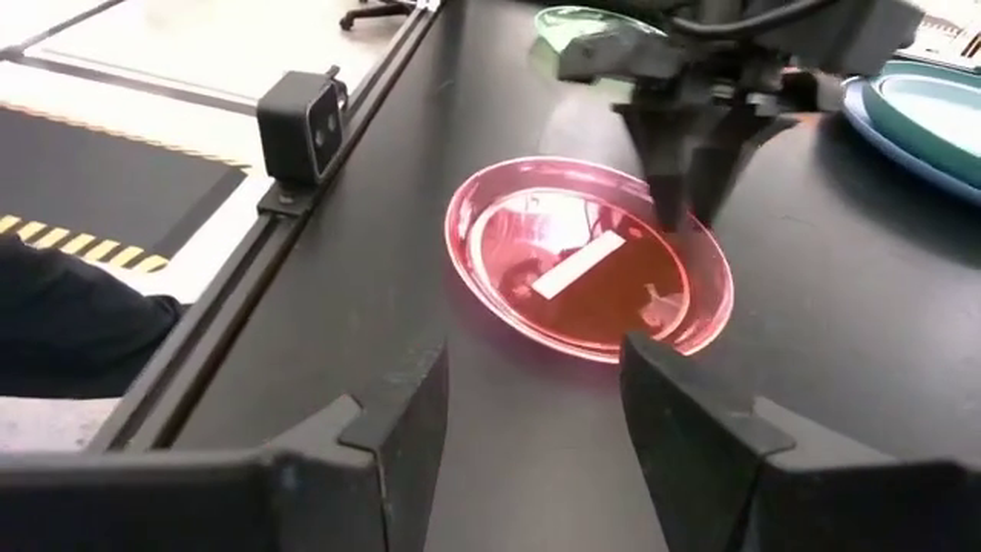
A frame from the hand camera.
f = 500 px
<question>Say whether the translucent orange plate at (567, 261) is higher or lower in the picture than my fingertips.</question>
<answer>higher</answer>
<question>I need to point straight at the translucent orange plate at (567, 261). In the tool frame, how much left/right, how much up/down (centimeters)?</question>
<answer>3.1 cm right, 3.6 cm down</answer>
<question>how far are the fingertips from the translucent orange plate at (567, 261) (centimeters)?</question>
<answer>18.2 cm</answer>
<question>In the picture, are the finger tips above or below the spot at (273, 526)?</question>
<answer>above</answer>
